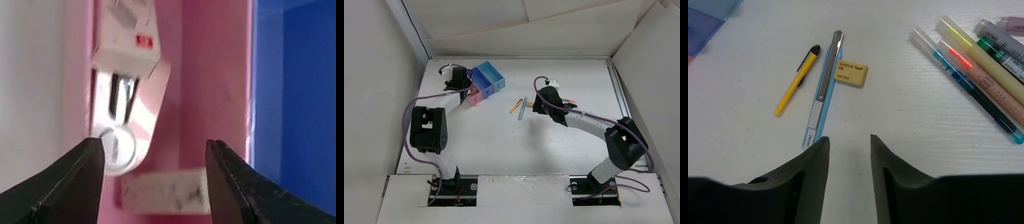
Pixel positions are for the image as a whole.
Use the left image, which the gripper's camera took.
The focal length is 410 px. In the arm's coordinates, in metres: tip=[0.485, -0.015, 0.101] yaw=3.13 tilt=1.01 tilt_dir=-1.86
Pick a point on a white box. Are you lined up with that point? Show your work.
White box: pixel (127, 30)
Spot straight below the gripper: (113, 143)
Error right in the picture ≈ 0.002 m
Error up in the picture ≈ 0.052 m
Picture right, in the arm's axes = (cos(yaw), sin(yaw)) = (cos(3.13), sin(3.13)) = (-1.000, 0.012)
Picture up, in the arm's axes = (-sin(yaw), cos(yaw)) = (-0.012, -1.000)
Move = error right × picture right + error up × picture up = 0.002 × (-1.000, 0.012) + 0.052 × (-0.012, -1.000) = (-0.003, -0.052) m
Goal = tip + move = (0.485, -0.015) + (-0.003, -0.052) = (0.482, -0.067) m
Distance to move = √((-0.003)² + (-0.052)²) = 0.052 m
Lined up (within 0.02 m)? 0.052 ≥ 0.02, so no
